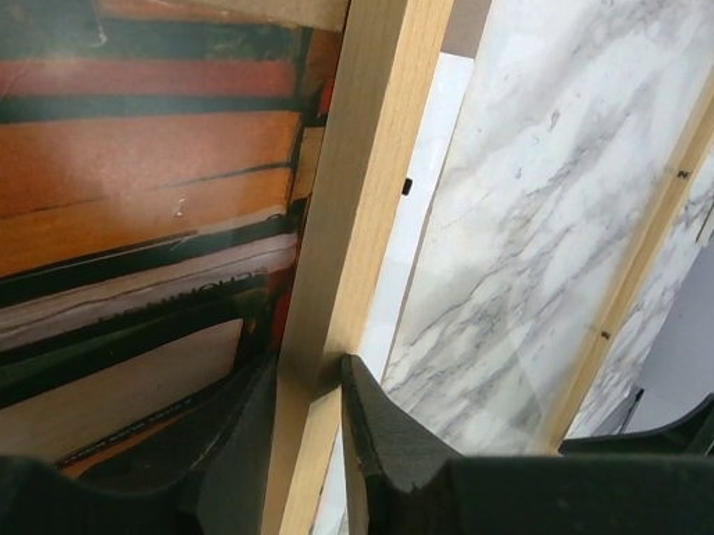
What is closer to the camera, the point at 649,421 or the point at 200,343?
the point at 200,343

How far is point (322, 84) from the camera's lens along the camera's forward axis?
122mm

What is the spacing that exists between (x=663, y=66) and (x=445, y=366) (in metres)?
0.185

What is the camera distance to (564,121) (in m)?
0.225

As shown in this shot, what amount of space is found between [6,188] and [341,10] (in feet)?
0.244

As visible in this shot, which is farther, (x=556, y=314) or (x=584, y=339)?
(x=584, y=339)

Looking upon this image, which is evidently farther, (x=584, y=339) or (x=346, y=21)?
(x=584, y=339)

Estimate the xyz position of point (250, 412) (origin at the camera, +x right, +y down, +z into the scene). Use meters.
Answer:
(-0.022, 0.030, 0.110)

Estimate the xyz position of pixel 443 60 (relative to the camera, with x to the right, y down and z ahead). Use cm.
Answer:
(2.3, -5.4, 14.7)

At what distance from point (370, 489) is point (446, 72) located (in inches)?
4.74

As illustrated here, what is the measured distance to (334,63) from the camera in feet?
0.398

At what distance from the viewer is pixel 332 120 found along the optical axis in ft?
0.413

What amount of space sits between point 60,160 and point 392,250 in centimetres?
10.1

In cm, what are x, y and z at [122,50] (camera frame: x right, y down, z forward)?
(-3.8, -3.5, 8.7)

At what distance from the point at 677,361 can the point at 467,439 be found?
20.27 inches

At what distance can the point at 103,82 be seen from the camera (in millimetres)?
87

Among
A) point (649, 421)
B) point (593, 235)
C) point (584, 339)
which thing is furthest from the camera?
point (649, 421)

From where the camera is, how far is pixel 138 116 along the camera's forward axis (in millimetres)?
94

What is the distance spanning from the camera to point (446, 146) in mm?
165

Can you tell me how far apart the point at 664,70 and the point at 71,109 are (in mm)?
289

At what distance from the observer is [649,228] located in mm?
392

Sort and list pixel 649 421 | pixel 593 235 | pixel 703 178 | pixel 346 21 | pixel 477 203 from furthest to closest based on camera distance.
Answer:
1. pixel 649 421
2. pixel 703 178
3. pixel 593 235
4. pixel 477 203
5. pixel 346 21

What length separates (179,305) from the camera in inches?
4.64
